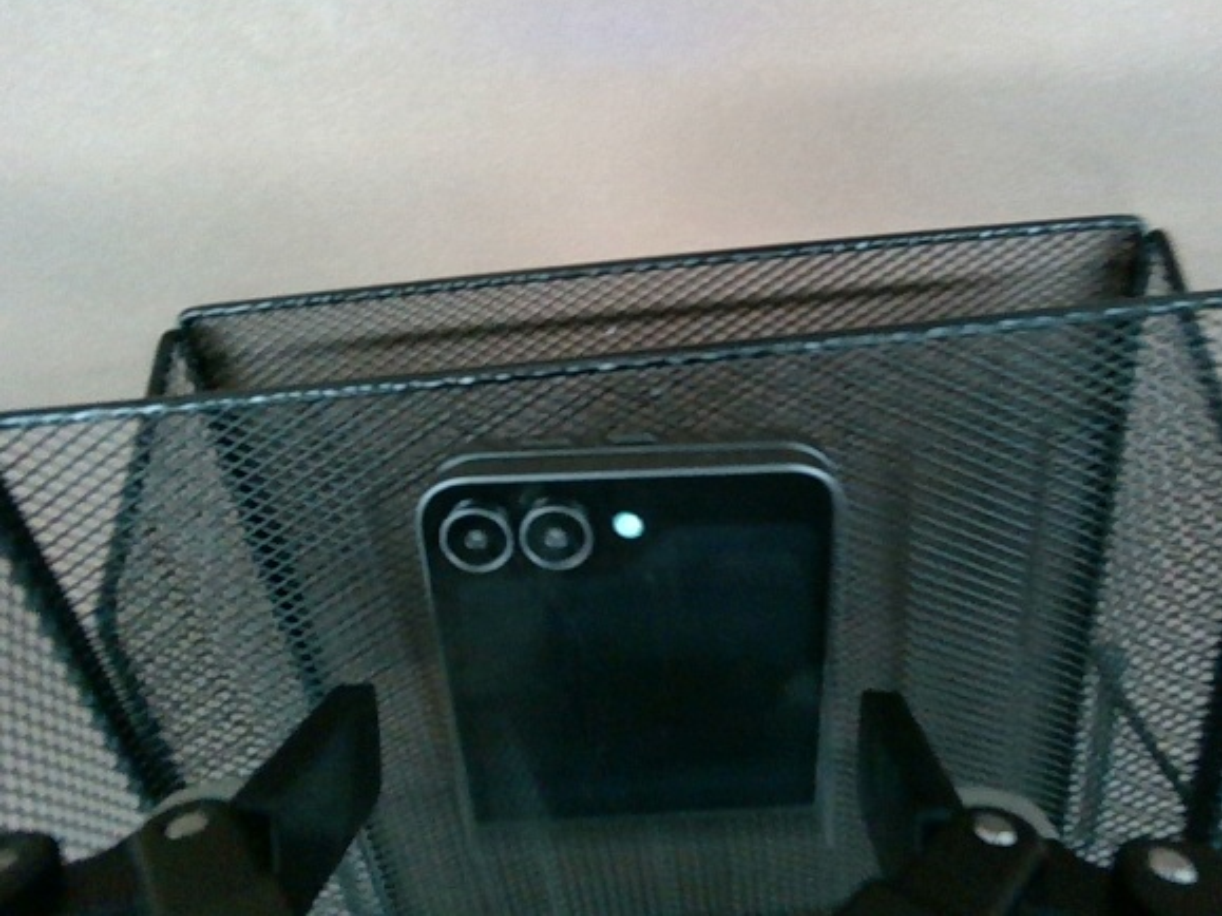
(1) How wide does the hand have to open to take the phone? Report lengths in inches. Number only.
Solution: 2.7
